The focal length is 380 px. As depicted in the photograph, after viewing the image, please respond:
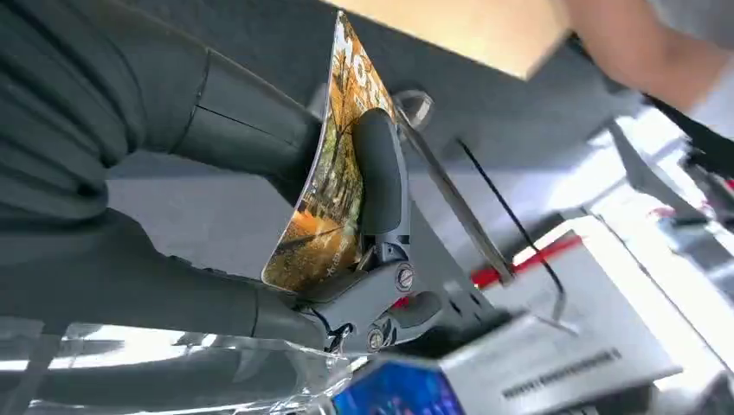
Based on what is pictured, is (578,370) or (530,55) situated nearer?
(530,55)

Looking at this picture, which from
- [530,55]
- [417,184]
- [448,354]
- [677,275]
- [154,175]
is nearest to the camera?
[530,55]

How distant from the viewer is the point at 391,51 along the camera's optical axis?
1.51 m

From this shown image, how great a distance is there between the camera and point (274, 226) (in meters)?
2.10

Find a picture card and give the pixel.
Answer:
[333,173]

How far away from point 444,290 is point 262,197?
3.430 feet

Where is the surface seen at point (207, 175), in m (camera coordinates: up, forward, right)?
(0.141, 1.544, -0.661)

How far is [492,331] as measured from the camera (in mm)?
1097

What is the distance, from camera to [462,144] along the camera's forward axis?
7.681ft

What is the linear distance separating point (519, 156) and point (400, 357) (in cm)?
226.9

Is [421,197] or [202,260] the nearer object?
[202,260]

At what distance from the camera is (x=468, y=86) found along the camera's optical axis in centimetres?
190.4

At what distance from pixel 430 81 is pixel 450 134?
49.9 centimetres

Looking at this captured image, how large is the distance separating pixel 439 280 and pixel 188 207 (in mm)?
1135

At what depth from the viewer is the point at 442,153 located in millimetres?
2317

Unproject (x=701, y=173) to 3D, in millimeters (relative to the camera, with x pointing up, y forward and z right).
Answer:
(149, 1504, 1357)

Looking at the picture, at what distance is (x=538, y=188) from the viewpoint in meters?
3.62

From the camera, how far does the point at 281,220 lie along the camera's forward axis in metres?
2.08
